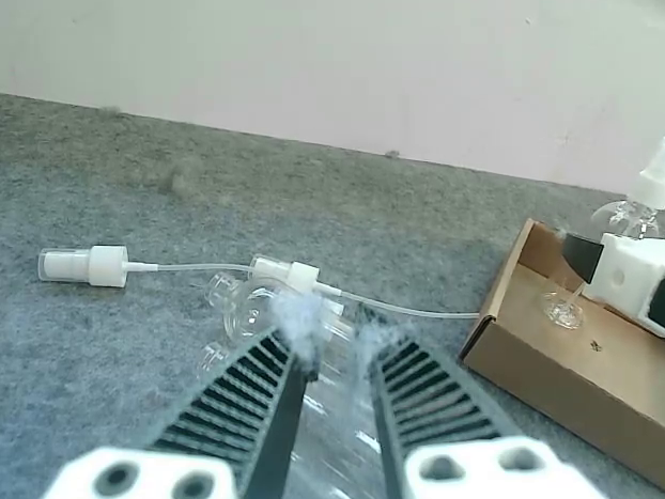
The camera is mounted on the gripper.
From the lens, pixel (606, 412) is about 26.0 cm away.
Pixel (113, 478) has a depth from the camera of 7.5 cm.
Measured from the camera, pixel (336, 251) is 35.3 cm away.
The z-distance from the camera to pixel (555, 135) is 53.0 cm.
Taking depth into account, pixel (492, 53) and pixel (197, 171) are 29.5 cm apart.
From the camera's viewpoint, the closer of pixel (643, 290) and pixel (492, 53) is pixel (643, 290).
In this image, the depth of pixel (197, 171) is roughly 38.2 cm.
